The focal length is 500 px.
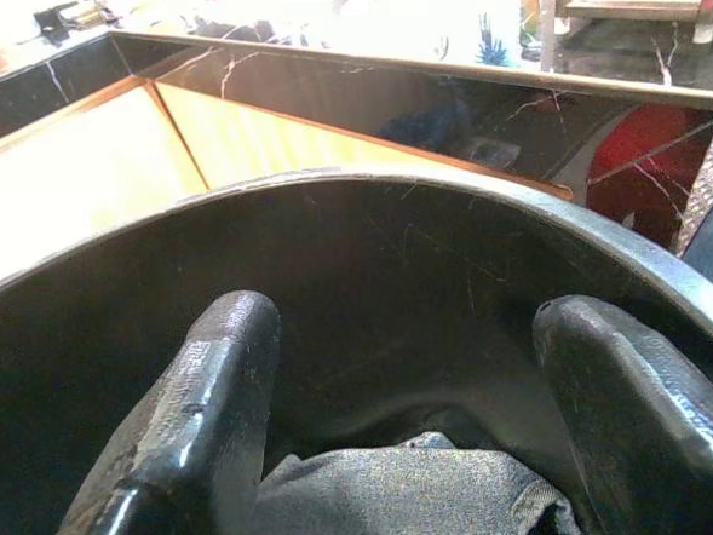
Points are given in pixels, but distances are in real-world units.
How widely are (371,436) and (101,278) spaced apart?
0.165 meters

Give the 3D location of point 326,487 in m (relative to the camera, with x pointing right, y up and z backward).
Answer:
(-0.017, -0.122, -0.274)

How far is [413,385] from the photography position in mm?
259

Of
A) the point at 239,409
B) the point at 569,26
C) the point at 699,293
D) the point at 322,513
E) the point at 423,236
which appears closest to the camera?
the point at 239,409

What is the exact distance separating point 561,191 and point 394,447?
26.1cm

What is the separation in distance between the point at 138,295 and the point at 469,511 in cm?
18.7

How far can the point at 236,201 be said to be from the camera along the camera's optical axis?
0.215 meters

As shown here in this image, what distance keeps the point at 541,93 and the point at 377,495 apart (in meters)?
0.296

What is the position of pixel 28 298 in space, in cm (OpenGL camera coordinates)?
(-14.6, -1.4, -22.0)

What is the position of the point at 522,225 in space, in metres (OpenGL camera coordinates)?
(0.050, 0.013, -0.148)

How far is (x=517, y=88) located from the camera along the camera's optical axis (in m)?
0.374

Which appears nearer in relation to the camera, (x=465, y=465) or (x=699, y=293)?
(x=699, y=293)

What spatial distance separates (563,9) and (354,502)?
361 mm

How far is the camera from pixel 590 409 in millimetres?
81

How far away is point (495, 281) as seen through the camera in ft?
0.574

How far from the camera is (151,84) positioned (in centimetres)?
95.2

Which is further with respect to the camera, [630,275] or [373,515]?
[373,515]

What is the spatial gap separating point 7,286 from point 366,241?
15.7 centimetres

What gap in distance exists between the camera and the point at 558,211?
0.135 metres

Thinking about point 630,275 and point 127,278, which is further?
point 127,278

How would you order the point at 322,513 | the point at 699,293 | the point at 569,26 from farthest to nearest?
the point at 569,26, the point at 322,513, the point at 699,293

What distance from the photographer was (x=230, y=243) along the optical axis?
0.748ft

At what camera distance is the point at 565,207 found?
136 mm
